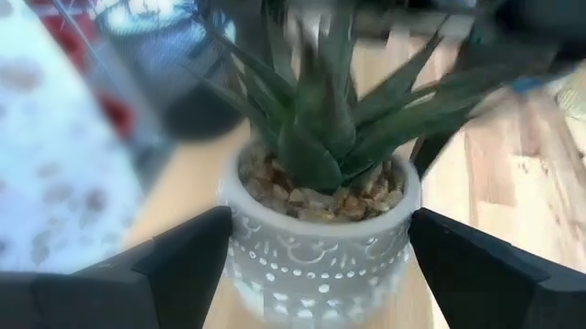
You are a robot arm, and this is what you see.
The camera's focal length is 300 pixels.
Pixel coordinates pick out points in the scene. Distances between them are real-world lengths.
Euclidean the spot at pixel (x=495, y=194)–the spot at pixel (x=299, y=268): 34 cm.
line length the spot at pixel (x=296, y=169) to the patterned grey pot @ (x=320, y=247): 3 cm.
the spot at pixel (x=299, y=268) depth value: 10 cm.
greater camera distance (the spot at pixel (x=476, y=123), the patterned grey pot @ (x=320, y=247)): The spot at pixel (x=476, y=123).
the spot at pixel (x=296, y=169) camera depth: 10 cm.
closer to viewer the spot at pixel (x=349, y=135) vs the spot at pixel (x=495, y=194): The spot at pixel (x=349, y=135).
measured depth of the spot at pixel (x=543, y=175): 35 cm.
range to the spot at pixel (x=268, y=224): 9 cm.
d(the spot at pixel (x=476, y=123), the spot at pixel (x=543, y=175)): 11 cm.
